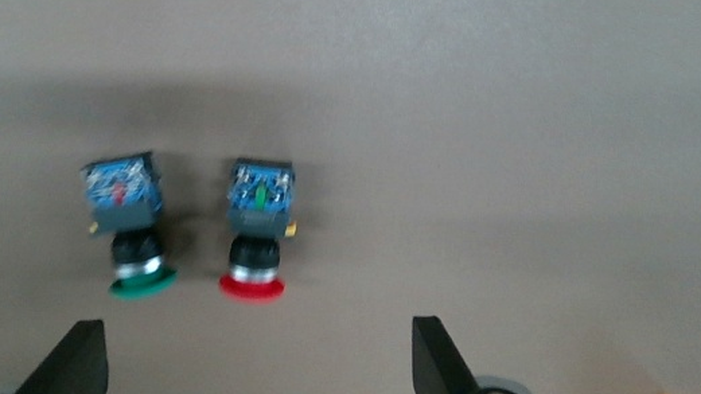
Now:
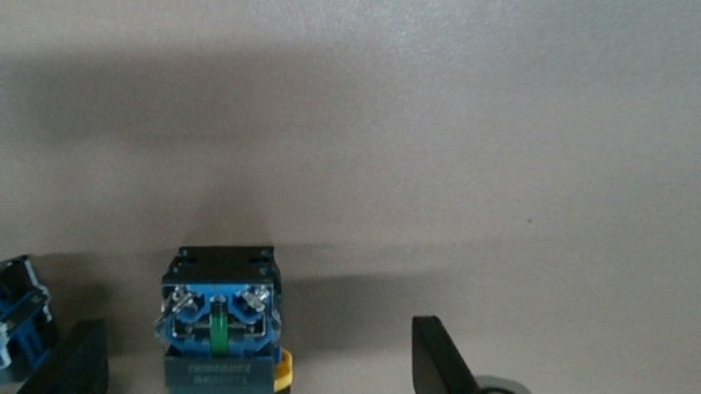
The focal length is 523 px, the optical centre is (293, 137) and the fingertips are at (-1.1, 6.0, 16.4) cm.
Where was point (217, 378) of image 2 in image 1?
[256, 222]
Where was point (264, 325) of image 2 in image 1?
[284, 197]
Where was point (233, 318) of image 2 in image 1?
[268, 190]
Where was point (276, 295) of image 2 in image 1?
[292, 181]
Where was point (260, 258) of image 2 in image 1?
[285, 165]
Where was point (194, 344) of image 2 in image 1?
[246, 203]
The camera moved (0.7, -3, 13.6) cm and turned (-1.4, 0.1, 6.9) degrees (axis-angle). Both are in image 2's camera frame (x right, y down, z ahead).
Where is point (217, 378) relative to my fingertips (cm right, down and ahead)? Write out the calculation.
Same point in image 1: (256, 222)
Lens distortion: small
With the camera's turn undone = (256, 222) rotated by (1.4, -0.1, -6.9) degrees = (265, 213)
Parallax in y = 213 - 378 = -165 px
Pixels from centre = 213 - 137 = 76 px
Depth = (focal length * move down - pixels from centre * move ahead) / parallax = (523 * (-3) - 76 * 13.6) / (-165) = (-1569 - 1033.6) / (-165) = -2602.6 / (-165) = 15.8 cm
Right of the camera = (x - centre x) * depth / focal length = (217 - 293) * 15.8 / 523 = -2.3 cm
Down from the camera = (y - centre y) * depth / focal length = (378 - 137) * 15.8 / 523 = 7.3 cm
Offset = (right, down, depth) - fingertips = (-2.3, 7.3, 15.8) - (-1.1, 6.0, 16.4) = (-1.2, 1.3, -0.6) cm
If I closed now, would that point be between the fingertips? maybe
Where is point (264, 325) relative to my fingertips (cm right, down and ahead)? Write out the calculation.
Same point in image 1: (284, 197)
Lens distortion: small
With the camera's turn undone = (284, 197) rotated by (1.4, -0.1, -6.9) degrees = (290, 185)
Parallax in y = 185 - 325 = -140 px
Pixels from centre = 185 - 137 = 48 px
Depth = (focal length * move down - pixels from centre * move ahead) / parallax = (523 * (-3) - 48 * 13.6) / (-140) = (-1569 - 652.8) / (-140) = -2221.8 / (-140) = 15.9 cm
Right of the camera = (x - centre x) * depth / focal length = (264 - 293) * 15.9 / 523 = -0.9 cm
Down from the camera = (y - centre y) * depth / focal length = (325 - 137) * 15.9 / 523 = 5.7 cm
Offset = (right, down, depth) - fingertips = (-0.9, 5.7, 15.9) - (-1.1, 6.0, 16.4) = (0.2, -0.3, -0.5) cm
If I closed now, would that point be between the fingertips? yes
